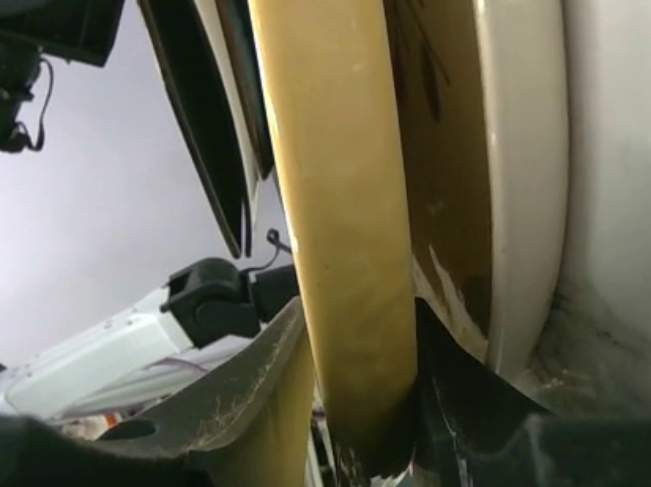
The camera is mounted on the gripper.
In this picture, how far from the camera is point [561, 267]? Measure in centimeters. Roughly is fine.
Around 10 centimeters.
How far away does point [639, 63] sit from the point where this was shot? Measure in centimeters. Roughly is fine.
7 centimeters or so.
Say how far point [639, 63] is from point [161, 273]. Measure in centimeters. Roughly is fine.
It comes to 93 centimeters.
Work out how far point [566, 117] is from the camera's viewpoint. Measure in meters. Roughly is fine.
About 0.08 meters from the camera.
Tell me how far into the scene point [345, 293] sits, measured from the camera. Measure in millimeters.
I'd say 89 millimeters.
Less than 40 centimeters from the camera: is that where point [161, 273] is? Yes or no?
no
